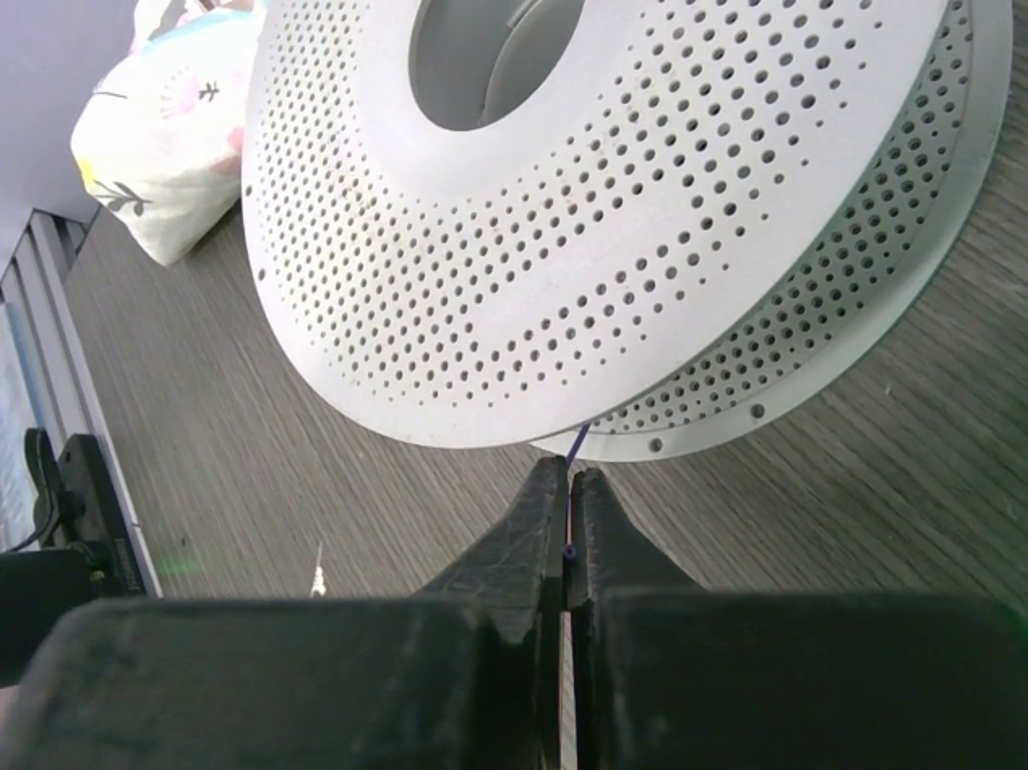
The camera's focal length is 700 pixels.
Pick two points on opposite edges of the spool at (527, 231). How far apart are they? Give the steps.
Physical size ≈ 18.3 cm
Endpoints: (245, 231), (957, 231)
Apparent size = 957 - 245 = 712 px
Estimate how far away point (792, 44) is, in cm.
11.4
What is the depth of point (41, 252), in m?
0.49
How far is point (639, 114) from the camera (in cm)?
13.0
